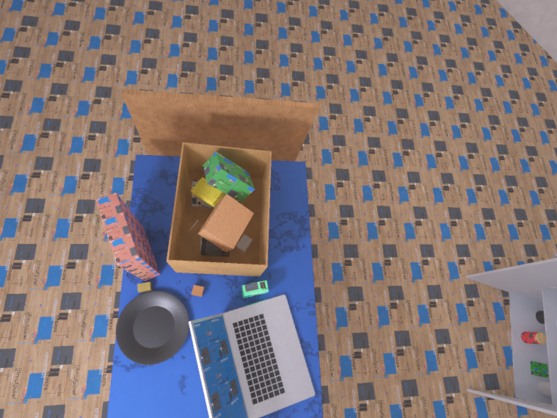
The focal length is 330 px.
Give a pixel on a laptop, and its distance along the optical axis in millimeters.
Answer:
[249,363], 1101 millimeters

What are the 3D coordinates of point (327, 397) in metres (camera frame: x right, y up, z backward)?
(0.259, -0.993, -1.728)

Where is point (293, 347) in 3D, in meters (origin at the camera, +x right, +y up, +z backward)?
(0.053, -0.481, -1.142)

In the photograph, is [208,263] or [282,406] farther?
[282,406]

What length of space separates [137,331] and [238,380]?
1.213 ft

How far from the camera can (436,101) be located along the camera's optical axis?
253.2cm

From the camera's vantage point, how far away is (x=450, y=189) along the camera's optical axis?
228.9 centimetres

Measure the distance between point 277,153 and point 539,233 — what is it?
199.9cm

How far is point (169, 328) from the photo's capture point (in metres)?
1.103

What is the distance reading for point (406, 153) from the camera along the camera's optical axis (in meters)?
2.326

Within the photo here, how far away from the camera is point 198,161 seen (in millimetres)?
1214

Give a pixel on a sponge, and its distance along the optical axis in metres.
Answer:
(207, 192), 1.141 metres

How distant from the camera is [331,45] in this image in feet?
8.339

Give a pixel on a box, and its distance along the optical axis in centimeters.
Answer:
(255, 289), 112.8 centimeters

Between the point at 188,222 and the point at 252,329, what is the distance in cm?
45.0

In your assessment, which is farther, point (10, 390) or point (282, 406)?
point (10, 390)

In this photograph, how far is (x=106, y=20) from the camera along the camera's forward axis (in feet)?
7.473

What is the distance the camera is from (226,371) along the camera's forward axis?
1021 mm

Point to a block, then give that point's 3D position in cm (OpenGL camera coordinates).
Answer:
[244, 243], at (-12.8, -12.8, -121.6)

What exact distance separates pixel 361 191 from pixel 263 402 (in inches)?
57.22

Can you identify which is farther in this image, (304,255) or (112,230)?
(304,255)
